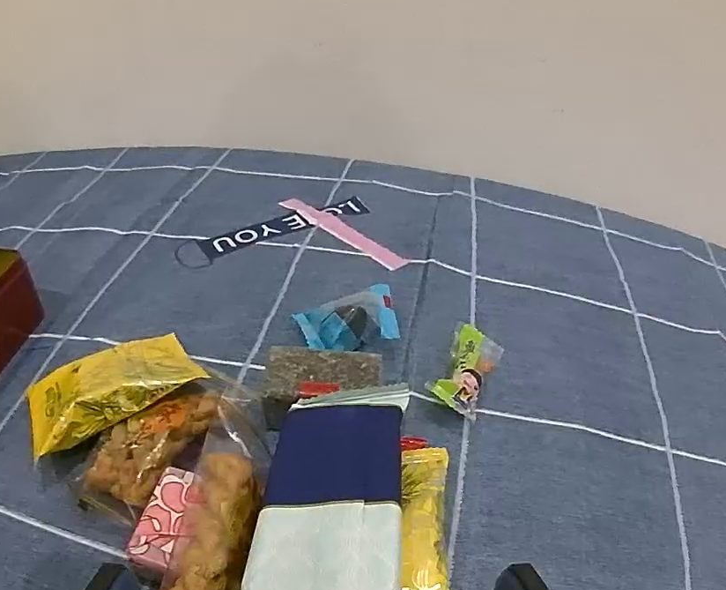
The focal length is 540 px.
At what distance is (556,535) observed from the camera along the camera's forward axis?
22.4 centimetres

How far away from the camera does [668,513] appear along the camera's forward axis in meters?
0.236

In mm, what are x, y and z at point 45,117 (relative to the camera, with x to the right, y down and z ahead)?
(-368, -237, 555)

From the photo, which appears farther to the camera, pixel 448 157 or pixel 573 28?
pixel 448 157

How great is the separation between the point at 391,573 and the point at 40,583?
6.26 inches

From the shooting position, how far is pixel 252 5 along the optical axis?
18.23 inches

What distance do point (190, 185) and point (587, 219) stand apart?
0.362m

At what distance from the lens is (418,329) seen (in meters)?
0.332

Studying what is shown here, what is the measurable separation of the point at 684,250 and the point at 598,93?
6.48 inches

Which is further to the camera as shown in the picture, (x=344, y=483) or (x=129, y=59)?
(x=129, y=59)

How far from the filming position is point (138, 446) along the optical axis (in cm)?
22.5

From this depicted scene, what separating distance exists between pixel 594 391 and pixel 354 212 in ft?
0.769

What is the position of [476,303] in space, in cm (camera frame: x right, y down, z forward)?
(7.5, 0.4, 35.6)

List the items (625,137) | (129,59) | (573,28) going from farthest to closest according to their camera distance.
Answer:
(129,59) → (625,137) → (573,28)

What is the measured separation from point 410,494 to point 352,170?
36.0 cm

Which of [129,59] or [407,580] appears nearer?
[407,580]

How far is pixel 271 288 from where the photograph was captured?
1.168 feet

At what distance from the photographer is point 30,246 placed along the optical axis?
0.400m

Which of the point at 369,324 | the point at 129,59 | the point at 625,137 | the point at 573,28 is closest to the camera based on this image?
the point at 369,324

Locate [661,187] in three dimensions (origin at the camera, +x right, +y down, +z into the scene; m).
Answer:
(0.291, -0.121, 0.474)

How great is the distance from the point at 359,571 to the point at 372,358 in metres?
0.129

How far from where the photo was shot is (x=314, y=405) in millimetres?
240

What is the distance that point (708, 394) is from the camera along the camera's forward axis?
1.017ft
